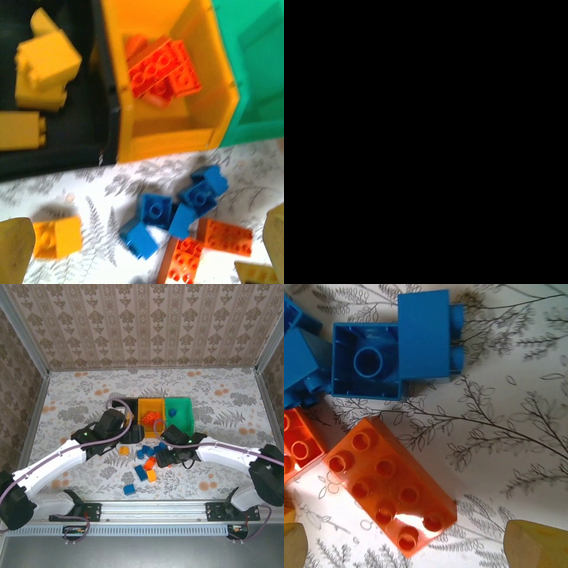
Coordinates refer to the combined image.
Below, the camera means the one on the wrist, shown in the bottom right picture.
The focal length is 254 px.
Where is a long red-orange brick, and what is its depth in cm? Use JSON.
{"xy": [388, 485], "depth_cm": 11.5}
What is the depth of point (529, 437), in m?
0.121
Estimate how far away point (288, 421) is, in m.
0.118
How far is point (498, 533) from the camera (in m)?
0.129
